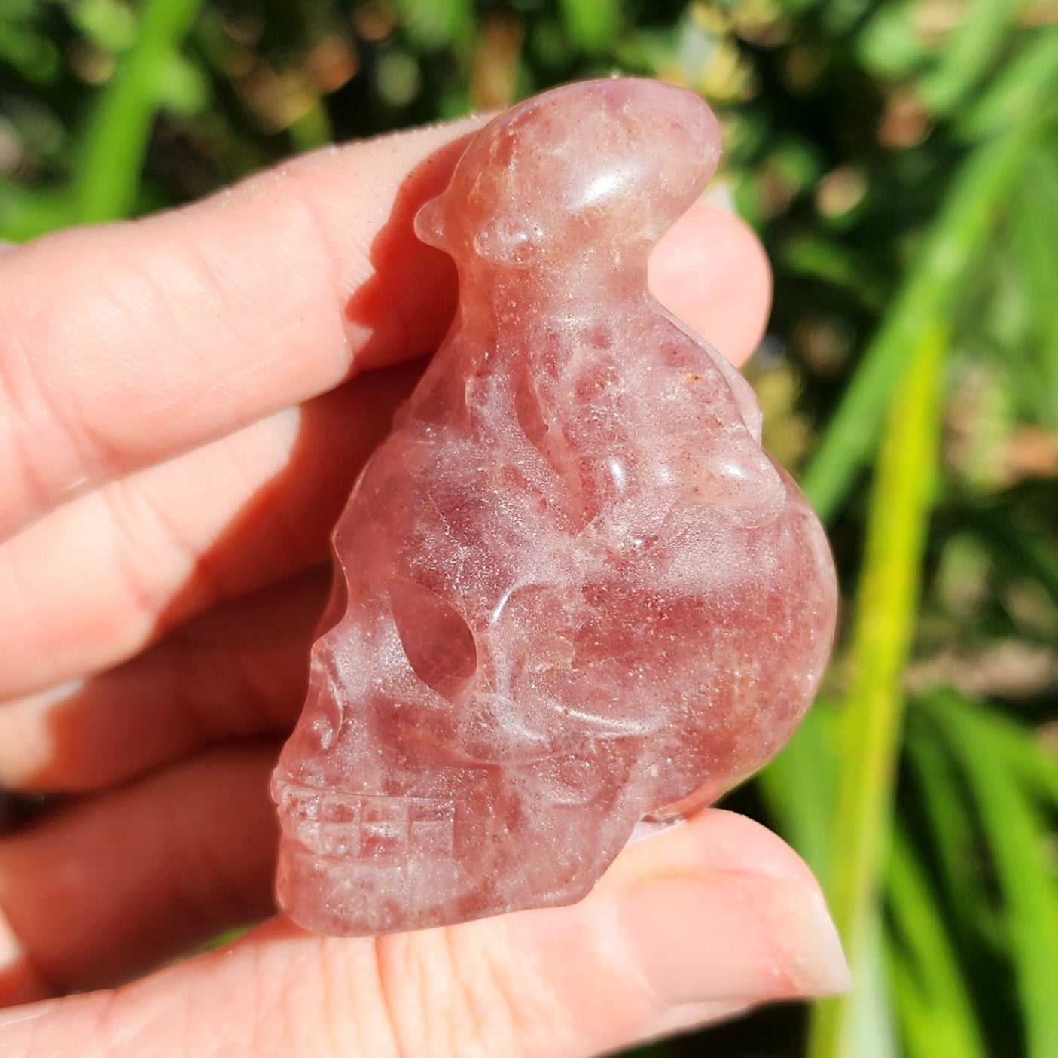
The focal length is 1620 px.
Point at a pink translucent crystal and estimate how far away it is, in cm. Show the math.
Position in the image: (553, 556)
Endpoints: (470, 917), (654, 86)
Size in pixels = sqrt((654 - 470)^2 + (917 - 86)^2) = 851 px
Real size: about 6.1 cm
Distance from the camera = focal length * real size / size in pixels = 1620 * 6.1 / 851 = 11.6 cm
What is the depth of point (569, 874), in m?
0.114
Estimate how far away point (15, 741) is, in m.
0.156
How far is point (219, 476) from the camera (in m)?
0.146
